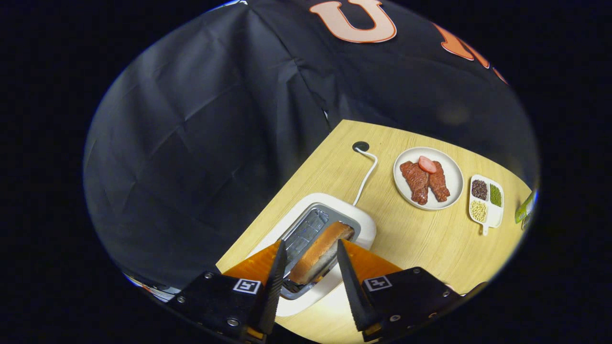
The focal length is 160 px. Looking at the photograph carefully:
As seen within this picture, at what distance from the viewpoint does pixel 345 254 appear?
0.11 m

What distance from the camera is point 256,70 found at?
0.56m

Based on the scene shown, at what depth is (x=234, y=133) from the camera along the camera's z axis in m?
0.65

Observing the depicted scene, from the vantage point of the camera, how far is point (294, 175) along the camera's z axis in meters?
0.51

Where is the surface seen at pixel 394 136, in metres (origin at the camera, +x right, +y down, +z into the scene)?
(0.291, -0.166, 0.476)

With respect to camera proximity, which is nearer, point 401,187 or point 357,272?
point 357,272

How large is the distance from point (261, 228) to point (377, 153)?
1.420 feet

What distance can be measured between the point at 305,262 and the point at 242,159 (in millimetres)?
711

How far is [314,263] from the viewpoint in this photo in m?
0.12

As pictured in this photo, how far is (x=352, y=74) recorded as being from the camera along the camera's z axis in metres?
0.55

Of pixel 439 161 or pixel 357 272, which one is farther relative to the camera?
pixel 439 161

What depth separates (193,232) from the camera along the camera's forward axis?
0.60 metres

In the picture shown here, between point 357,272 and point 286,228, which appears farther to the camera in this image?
point 286,228

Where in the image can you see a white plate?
(449, 165)

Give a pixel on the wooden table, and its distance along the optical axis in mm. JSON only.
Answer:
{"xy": [420, 239], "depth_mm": 251}

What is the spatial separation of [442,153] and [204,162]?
0.89m

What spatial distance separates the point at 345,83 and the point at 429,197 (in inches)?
27.50

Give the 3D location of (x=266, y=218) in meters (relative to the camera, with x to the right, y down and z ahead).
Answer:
(-0.129, 0.136, 0.434)

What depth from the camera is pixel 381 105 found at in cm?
59.3

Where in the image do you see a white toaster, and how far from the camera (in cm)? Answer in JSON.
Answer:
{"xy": [366, 224], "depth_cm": 17.1}
